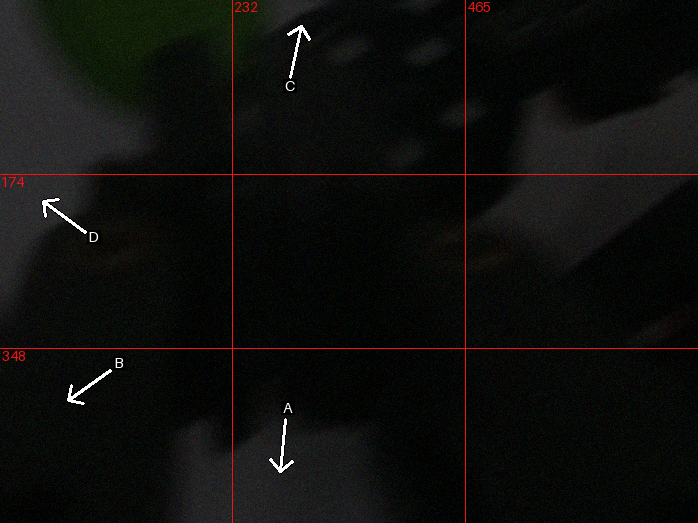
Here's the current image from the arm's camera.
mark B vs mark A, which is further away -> Mark A
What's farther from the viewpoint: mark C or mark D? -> Mark D
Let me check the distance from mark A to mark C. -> 11.0 cm
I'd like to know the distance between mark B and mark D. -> 18.1 cm
